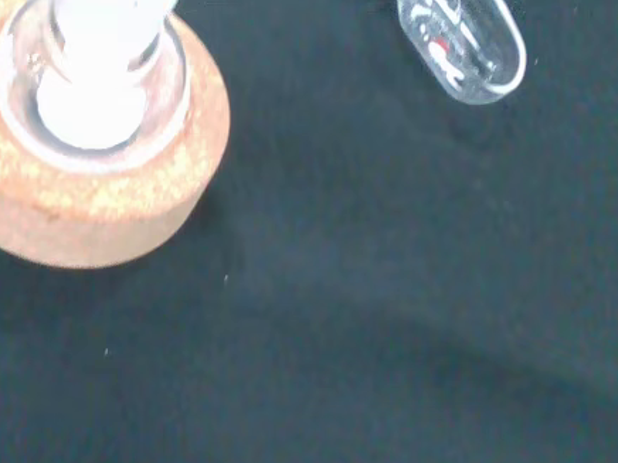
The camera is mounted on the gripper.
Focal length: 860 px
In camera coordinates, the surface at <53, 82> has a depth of 22cm.
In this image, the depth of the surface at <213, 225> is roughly 26cm.
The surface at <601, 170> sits 35cm from the camera.
